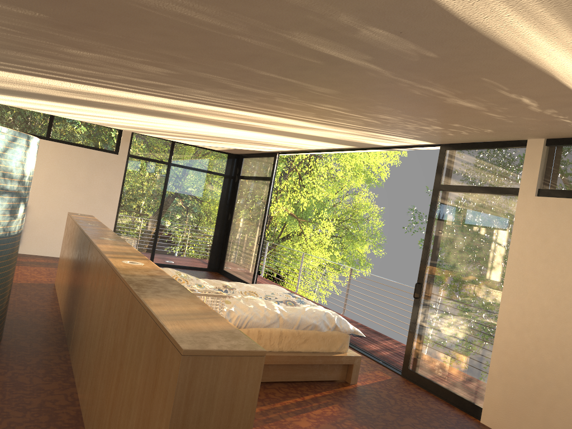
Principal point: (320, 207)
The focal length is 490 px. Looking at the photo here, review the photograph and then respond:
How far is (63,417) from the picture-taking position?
3034mm

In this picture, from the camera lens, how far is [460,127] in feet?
11.7

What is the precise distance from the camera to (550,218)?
3983mm

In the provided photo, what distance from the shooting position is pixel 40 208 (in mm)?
8481

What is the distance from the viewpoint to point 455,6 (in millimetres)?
1135

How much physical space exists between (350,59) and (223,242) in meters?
8.95

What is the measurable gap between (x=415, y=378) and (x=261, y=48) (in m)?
4.24

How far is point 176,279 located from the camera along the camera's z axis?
15.7ft

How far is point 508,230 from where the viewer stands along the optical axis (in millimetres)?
4349

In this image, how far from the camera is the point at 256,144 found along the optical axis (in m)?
6.67

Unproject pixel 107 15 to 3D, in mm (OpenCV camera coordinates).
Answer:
(-566, -510, 1313)

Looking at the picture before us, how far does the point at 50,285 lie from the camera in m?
6.44

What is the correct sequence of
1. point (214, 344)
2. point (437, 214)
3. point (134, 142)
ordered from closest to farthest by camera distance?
point (214, 344)
point (437, 214)
point (134, 142)

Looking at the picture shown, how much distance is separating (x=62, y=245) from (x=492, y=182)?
5369 mm

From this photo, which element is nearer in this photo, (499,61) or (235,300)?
(499,61)

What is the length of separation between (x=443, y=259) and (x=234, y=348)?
11.6ft

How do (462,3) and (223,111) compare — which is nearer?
(462,3)

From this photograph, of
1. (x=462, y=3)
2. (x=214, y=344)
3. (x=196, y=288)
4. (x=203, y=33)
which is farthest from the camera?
(x=196, y=288)

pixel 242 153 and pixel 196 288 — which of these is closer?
pixel 196 288

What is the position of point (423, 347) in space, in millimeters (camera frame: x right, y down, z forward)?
(1034, 1420, 4985)

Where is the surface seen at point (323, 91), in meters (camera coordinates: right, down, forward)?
(0.02, -0.55, 2.33)

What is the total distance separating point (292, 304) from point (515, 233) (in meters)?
2.23

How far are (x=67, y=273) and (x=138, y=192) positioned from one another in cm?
420
